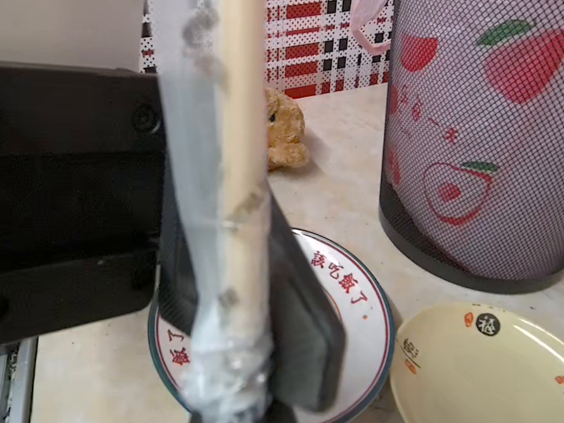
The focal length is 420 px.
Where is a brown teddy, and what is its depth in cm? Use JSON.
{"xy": [285, 116], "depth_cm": 54.2}
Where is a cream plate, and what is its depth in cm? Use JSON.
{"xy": [515, 418], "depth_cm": 30.0}
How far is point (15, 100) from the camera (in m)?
0.091
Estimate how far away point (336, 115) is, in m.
0.714
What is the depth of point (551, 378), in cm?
31.9
